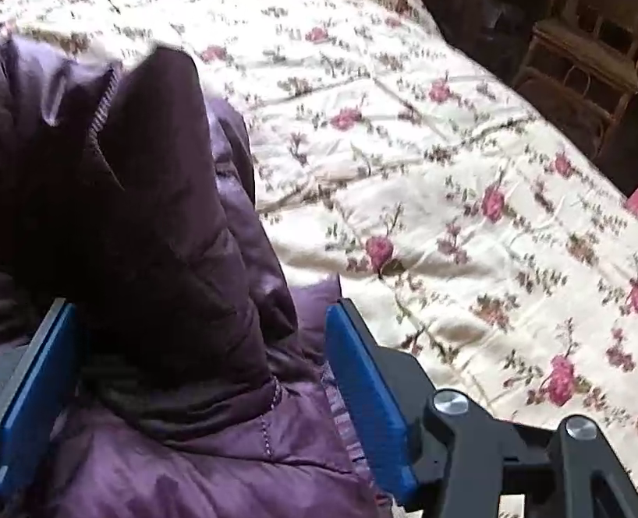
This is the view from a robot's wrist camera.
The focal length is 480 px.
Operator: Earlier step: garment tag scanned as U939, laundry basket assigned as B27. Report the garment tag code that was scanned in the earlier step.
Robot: The garment tag was scanned as U939.
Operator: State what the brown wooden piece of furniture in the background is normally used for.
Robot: It looks like a chair, which is normally used for sitting.
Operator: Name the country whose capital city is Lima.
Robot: Peru
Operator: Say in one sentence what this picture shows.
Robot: A gripper with blue pads is positioned around a puffy purple quilted item lying on a floral bedspread.
Operator: Which of the wooden chair @ (597, 58) and point (5, 192) is the camera farther from? Tell me briefly.
Robot: The wooden chair @ (597, 58), I'd say.
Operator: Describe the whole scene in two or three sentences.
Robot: A shiny purple padded item, possibly a jacket, lies bunched up on the left over a cream cloth printed with pink flowers. Two blue-padded gripper jaws reach in from the lower part of the view. In the dim background at the top right there is a piece of brown wooden furniture that looks like a chair.
